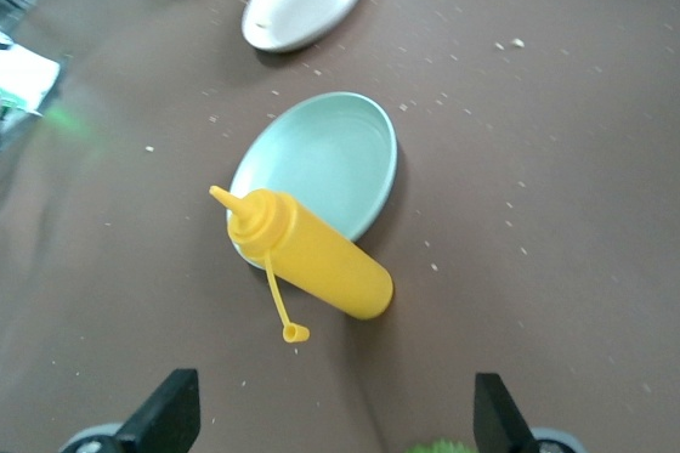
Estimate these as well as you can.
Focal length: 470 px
Looking down the gripper's axis, how far ahead of the tips is the mint-green plate seen at x=327, y=152? Use centimetres.
Answer:
Roughly 34.1cm.
Looking down the gripper's axis, how far ahead of the tips is the yellow squeeze bottle seen at x=278, y=235? Use centimetres.
Answer:
Roughly 11.6cm.
Where does the yellow squeeze bottle seen at x=278, y=235 sit laterally compared with the fingertips? Use centimetres.
Answer:
4.3cm left or so.
how much to move the arm left or right and up or down so it lines up with the mint-green plate seen at x=327, y=152
Use centimetres.
Answer:
Translate 3.3cm left and 8.4cm up.
Gripper vs the yellow squeeze bottle seen at x=278, y=235 in the camera picture: move up or move down to point straight at it?
Answer:
It's up.
